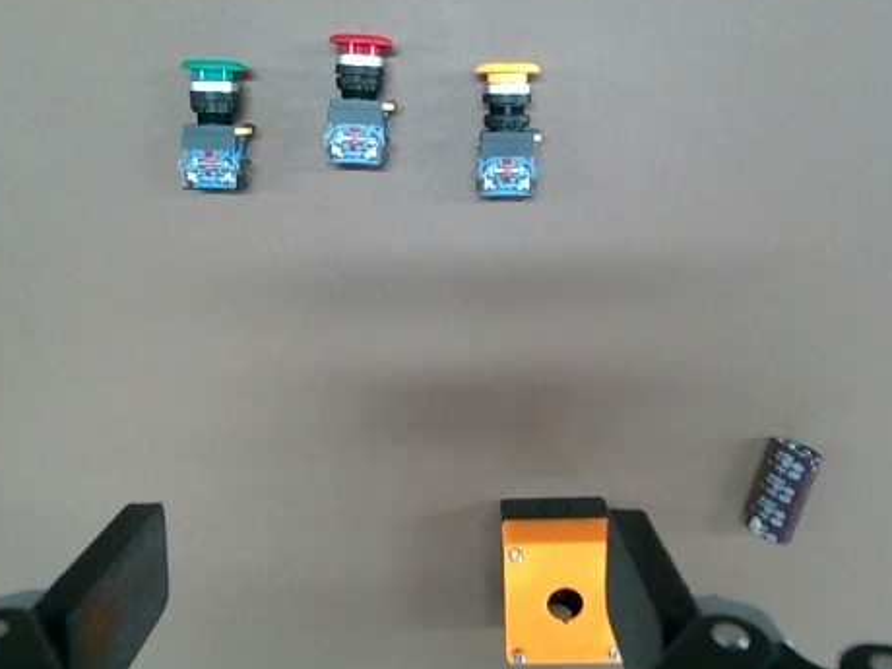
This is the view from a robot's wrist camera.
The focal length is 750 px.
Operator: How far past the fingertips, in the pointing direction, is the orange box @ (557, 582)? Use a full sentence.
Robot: Projected onto the approach axis, the distance from the fingertips to the orange box @ (557, 582) comes to 26.3 cm.
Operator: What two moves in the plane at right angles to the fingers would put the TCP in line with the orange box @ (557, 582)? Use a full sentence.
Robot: The sideways and vertical offset from the gripper's axis to the orange box @ (557, 582) is 8.1 cm right and 16.7 cm down.
